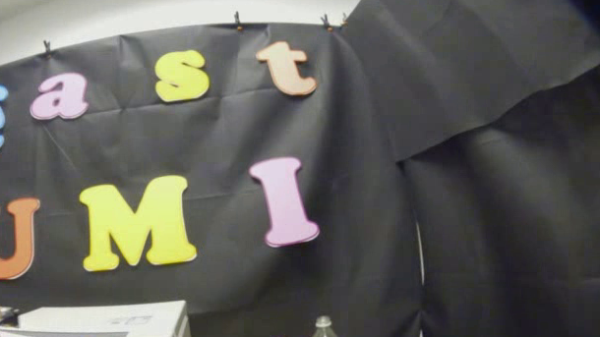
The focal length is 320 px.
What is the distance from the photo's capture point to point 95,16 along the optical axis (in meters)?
1.416

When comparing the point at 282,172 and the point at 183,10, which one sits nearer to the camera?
the point at 282,172

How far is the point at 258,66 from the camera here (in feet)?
3.747

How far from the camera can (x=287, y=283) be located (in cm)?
89.8

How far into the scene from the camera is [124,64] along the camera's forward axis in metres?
0.984

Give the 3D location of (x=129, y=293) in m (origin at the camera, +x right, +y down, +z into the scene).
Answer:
(-0.474, 0.408, 0.737)

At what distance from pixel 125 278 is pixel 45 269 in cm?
26.6

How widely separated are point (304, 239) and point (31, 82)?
3.921ft

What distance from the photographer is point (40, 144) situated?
793 millimetres

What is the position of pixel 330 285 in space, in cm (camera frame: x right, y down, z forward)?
(11.6, 40.3, 93.9)

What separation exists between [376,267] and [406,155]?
43.4 centimetres

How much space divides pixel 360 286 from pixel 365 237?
7.09 inches

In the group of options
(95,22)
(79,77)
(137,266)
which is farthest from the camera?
(95,22)

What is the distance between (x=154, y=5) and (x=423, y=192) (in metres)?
1.670

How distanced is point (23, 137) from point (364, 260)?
1271mm

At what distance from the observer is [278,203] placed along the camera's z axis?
3.169 feet

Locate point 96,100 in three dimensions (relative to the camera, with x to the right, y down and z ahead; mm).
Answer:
(-675, -305, 920)

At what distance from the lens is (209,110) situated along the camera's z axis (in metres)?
1.023

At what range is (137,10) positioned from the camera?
142.8 centimetres

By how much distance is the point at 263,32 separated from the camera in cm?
122.4

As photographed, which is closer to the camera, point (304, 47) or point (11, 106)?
point (11, 106)

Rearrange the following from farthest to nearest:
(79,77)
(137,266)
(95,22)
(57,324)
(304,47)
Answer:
(95,22) → (304,47) → (79,77) → (137,266) → (57,324)

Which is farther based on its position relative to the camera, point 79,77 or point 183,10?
point 183,10
